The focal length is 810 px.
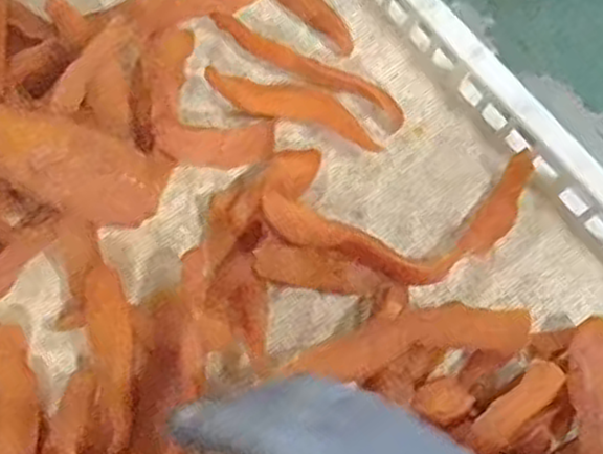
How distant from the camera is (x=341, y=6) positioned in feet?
1.733

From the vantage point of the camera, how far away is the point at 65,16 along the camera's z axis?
0.495m

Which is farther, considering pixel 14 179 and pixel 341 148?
pixel 341 148

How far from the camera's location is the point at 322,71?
0.508 m

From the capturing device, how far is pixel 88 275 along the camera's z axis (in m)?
0.455

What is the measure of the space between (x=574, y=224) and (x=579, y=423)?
121mm

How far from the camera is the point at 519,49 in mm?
1380

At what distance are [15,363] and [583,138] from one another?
1.157m

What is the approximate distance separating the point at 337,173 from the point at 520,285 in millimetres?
129

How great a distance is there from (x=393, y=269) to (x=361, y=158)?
0.247 ft

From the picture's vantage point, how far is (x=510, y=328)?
44.3 centimetres

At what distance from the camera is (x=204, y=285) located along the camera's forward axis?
0.452 m

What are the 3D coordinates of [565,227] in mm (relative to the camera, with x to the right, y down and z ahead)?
(163, 0, 501)

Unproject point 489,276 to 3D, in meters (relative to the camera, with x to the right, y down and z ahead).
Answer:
(0.112, 0.029, 0.486)

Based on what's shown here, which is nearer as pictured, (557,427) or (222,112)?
(557,427)

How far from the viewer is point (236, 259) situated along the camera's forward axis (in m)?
0.475

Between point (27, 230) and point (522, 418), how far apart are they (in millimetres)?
297

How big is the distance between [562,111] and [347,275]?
102.6 cm

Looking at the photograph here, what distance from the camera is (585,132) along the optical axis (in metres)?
1.383

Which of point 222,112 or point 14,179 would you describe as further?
point 222,112

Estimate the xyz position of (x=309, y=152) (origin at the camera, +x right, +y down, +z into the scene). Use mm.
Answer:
(5, -47, 502)
